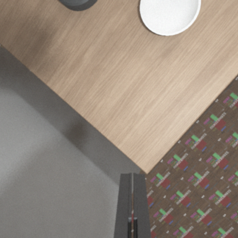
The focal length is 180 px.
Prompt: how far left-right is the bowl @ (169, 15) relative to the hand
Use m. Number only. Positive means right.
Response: +0.060

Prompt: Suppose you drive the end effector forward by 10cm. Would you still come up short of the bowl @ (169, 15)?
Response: Yes

